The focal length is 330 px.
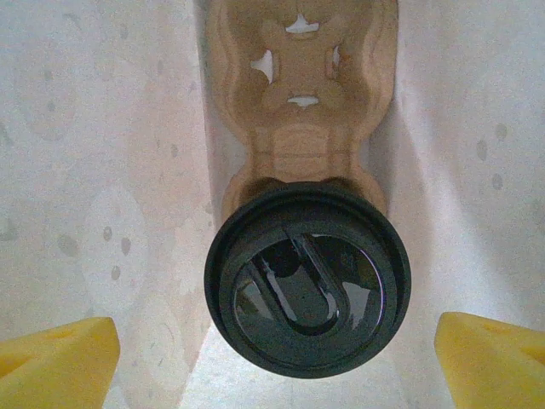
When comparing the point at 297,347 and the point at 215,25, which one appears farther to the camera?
the point at 215,25

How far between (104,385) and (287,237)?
0.240ft

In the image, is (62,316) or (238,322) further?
(238,322)

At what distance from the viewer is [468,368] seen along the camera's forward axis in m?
0.080

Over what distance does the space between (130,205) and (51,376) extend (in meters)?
0.063

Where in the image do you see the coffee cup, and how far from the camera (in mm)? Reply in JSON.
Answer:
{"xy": [306, 277], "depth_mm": 130}

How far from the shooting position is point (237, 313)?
0.446 ft

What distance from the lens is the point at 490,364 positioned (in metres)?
0.072

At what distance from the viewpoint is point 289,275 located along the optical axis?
5.11 inches

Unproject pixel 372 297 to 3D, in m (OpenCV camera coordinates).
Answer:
(0.039, 0.037, 0.131)

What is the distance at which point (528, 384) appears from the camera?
62 millimetres

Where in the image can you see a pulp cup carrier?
[302, 111]

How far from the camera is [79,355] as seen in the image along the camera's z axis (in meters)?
0.078

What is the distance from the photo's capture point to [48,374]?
6.7cm

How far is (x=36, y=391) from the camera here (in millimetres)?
64

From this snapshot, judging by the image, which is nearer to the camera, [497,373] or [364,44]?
[497,373]

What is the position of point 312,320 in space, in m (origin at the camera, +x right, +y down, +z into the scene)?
(0.016, 0.047, 0.133)

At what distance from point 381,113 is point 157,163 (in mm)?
124

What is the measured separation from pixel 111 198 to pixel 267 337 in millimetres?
81
